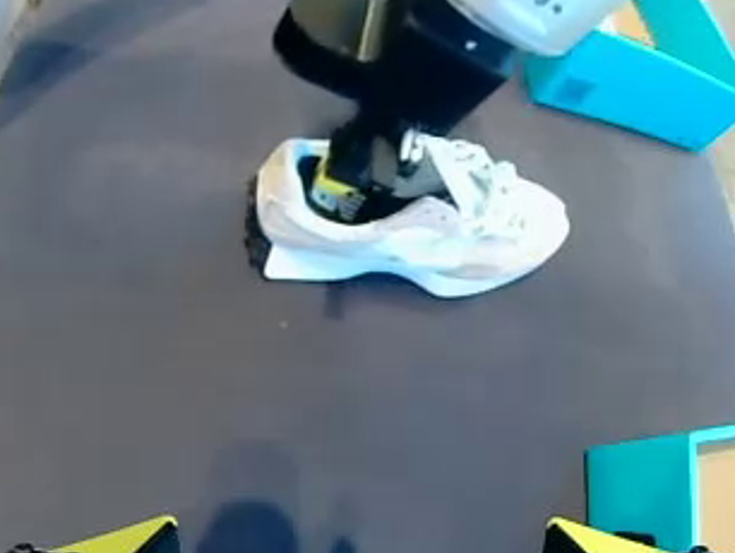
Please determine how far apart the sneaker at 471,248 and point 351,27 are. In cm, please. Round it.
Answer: Around 22 cm.
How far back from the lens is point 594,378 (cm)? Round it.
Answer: The camera is 46 cm from point 594,378.
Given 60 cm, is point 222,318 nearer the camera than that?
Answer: Yes
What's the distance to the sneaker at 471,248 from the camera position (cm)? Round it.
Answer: I'd say 41 cm.
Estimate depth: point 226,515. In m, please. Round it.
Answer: 0.35 m, roughly.
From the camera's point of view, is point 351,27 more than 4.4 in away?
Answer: Yes
